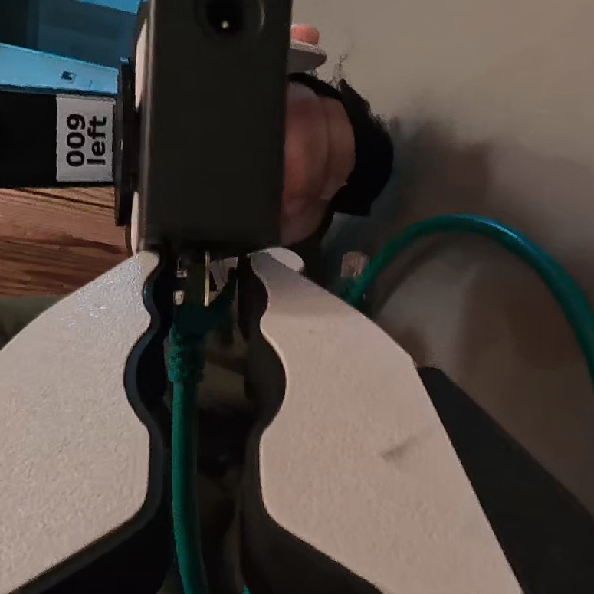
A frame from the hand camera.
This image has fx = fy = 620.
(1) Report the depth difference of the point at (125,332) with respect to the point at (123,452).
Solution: Around 21 mm.
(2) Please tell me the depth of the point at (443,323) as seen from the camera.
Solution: Around 237 mm.
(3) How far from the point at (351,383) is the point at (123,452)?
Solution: Around 35 mm.
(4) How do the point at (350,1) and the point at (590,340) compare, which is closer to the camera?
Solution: The point at (590,340).
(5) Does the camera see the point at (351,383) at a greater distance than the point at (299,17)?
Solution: No.
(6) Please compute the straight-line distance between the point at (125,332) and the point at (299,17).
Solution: Around 518 mm.
